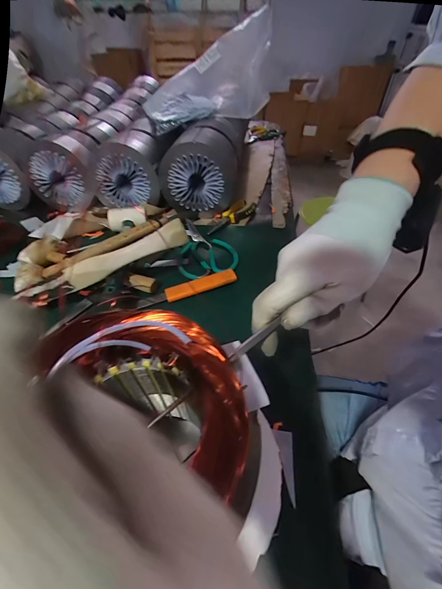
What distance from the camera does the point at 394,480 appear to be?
251 millimetres

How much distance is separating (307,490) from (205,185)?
60.4 cm

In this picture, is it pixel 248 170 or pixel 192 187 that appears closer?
pixel 192 187

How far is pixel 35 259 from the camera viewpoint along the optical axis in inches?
18.56

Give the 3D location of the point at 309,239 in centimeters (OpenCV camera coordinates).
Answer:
(7.1, -4.4, 21.5)

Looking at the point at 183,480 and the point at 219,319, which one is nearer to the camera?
the point at 183,480

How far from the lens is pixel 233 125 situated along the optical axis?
73.3cm

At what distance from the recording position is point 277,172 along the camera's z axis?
81.3 cm

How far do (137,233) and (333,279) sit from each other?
36.0 centimetres

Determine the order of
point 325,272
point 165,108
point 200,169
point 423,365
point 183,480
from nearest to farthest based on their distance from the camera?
point 183,480 → point 325,272 → point 423,365 → point 200,169 → point 165,108

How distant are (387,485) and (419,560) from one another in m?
0.053

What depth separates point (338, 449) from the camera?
46.5 cm

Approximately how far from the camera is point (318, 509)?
432 mm

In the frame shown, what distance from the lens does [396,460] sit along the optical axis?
258mm

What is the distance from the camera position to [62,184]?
62.1cm

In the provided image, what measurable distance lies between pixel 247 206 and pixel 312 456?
0.546 m

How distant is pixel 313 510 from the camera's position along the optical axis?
0.432 metres

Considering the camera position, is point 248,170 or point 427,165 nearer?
point 427,165

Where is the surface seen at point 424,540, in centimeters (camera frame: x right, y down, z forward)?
(15.7, 18.9, 20.6)

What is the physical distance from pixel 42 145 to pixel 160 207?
26.7cm

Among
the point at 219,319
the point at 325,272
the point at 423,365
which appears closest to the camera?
the point at 325,272

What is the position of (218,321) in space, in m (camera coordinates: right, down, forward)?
(-0.004, 0.044, 0.435)

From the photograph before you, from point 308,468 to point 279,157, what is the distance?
876mm
